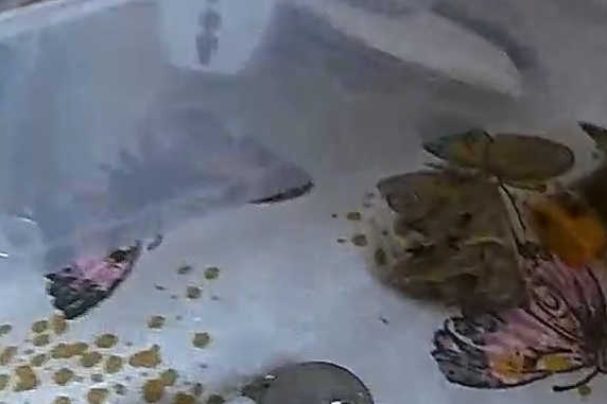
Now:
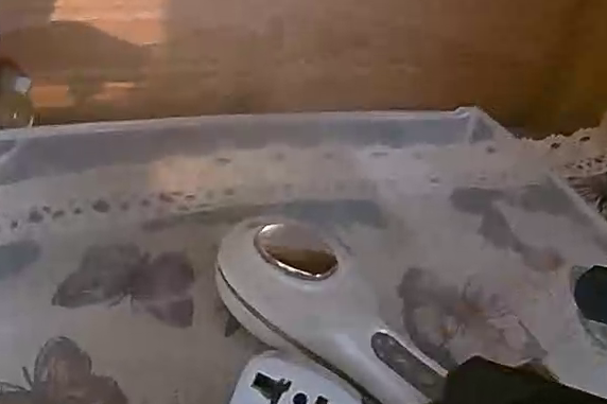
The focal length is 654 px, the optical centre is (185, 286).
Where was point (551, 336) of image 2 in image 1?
out of view
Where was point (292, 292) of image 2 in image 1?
out of view
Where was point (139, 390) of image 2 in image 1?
hidden
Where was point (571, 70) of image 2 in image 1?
out of view
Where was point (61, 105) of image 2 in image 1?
out of view
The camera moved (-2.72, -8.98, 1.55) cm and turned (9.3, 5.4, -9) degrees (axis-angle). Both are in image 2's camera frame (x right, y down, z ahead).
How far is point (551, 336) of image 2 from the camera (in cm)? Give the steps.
Same point in image 1: out of view, so can't triangulate
Estimated depth ≈ 27.0 cm
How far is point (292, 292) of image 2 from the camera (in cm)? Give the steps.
Same point in image 1: out of view, so can't triangulate
Estimated depth ≈ 21.5 cm
